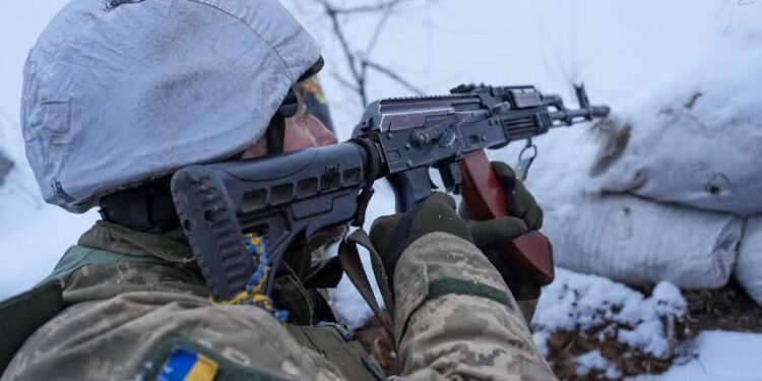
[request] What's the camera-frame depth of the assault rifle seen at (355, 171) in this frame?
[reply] 116.7 centimeters
